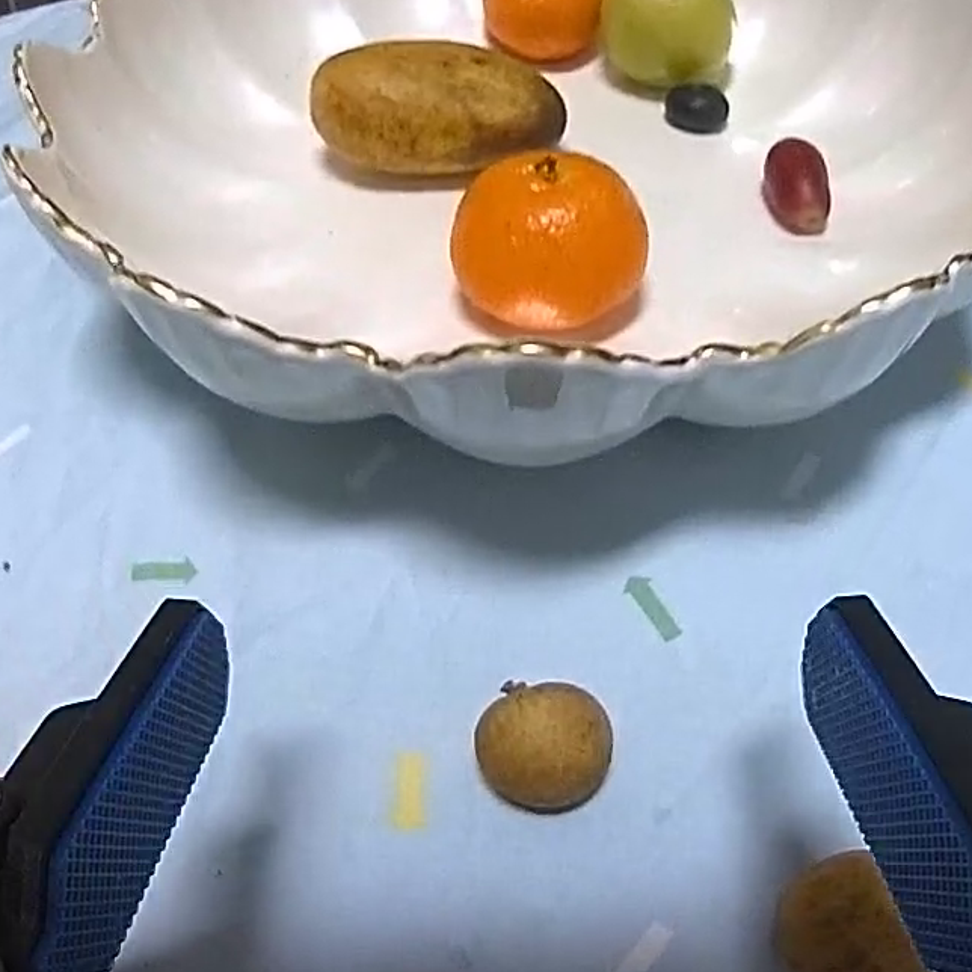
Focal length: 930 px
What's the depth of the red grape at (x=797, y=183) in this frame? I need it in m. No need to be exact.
Approx. 0.26 m.

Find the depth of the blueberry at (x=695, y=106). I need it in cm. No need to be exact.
Approx. 30 cm.

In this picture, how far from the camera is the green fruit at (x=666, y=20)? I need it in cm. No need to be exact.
Approx. 30 cm.

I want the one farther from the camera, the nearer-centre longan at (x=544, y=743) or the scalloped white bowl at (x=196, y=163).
The scalloped white bowl.

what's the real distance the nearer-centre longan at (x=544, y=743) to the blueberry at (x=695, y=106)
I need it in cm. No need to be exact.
Approx. 22 cm.

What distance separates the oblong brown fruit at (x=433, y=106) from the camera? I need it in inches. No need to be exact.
Approx. 10 in.

